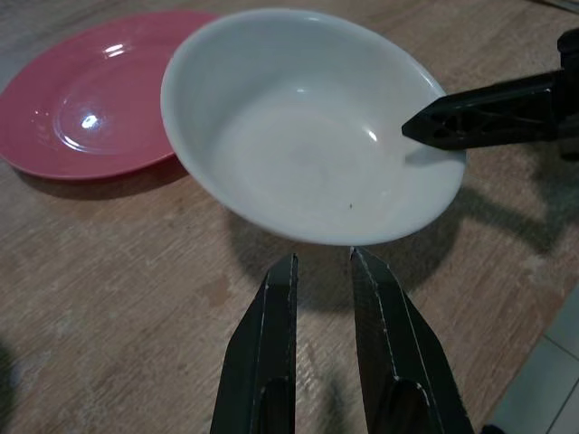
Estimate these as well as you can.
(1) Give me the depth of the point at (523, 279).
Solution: About 190mm
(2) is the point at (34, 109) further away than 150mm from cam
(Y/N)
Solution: Y
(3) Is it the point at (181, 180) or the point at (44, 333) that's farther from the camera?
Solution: The point at (181, 180)
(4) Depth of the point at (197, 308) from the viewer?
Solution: About 196mm
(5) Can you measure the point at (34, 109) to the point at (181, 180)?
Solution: About 157mm
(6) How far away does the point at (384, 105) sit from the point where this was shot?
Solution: About 224mm
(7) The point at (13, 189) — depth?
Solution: About 263mm
